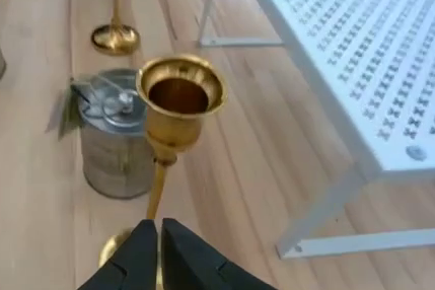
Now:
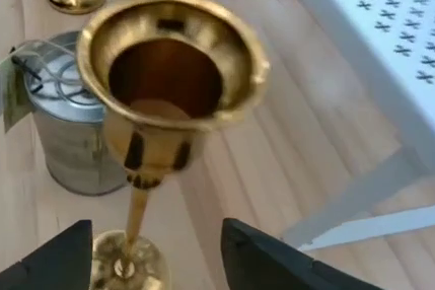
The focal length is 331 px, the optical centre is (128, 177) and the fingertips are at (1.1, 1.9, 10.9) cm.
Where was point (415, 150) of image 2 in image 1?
[359, 163]
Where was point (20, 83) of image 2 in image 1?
[74, 104]
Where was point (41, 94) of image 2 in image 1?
[88, 114]
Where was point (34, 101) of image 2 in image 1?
[84, 118]
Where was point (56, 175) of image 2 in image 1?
[91, 181]
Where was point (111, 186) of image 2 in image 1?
[135, 191]
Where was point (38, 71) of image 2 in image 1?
[88, 96]
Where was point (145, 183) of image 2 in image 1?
[164, 160]
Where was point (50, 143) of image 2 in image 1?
[91, 152]
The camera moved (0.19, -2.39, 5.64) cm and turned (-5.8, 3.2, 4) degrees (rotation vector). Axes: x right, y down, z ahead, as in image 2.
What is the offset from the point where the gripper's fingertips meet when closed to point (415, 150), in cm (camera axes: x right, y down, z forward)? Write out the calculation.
Same point in image 1: (359, 163)
Lens distortion: small
Without the rotation = (359, 163) rotated by (5.8, -3.2, -4) degrees = (332, 115)
Parallax in x = 332 − 415 = -83 px
Pixels from centre = 332 − 128 = 204 px
Depth = (focal length × move right − pixels from centre × move ahead) / parallax = (331 × 0.19 − 204 × 5.64) / (-83) = (62.89 − 1150.56) / (-83) = -1087.67 / (-83) = 13.1 cm
Right of the camera = (x − centre x) × depth / focal length = (415 − 128) × 13.1 / 331 = 11.4 cm
Down from the camera = (y − centre y) × depth / focal length = (150 − 177) × 13.1 / 331 = -1.1 cm
Offset = (right, down, depth) − fingertips = (11.4, -1.1, 13.1) − (1.1, 1.9, 10.9) = (10.3, -3.0, 2.2) cm
Between the fingers? no
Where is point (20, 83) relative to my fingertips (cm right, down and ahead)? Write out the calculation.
Same point in image 1: (74, 104)
Lens distortion: small
Without the rotation = (74, 104) rotated by (5.8, -3.2, -4) degrees = (47, 72)
Parallax in x = 47 − 20 = 27 px
Pixels from centre = 47 − 128 = -81 px
Depth = (focal length × move right − pixels from centre × move ahead) / parallax = (331 × 0.19 − (-81) × 5.64) / 27 = (62.89 − (-456.84)) / 27 = 519.73 / 27 = 19.2 cm
Right of the camera = (x − centre x) × depth / focal length = (20 − 128) × 19.2 / 331 = -6.3 cm
Down from the camera = (y − centre y) × depth / focal length = (83 − 177) × 19.2 / 331 = -5.5 cm
Offset = (right, down, depth) − fingertips = (-6.3, -5.5, 19.2) − (1.1, 1.9, 10.9) = (-7.4, -7.4, 8.3) cm
Between the fingers? no
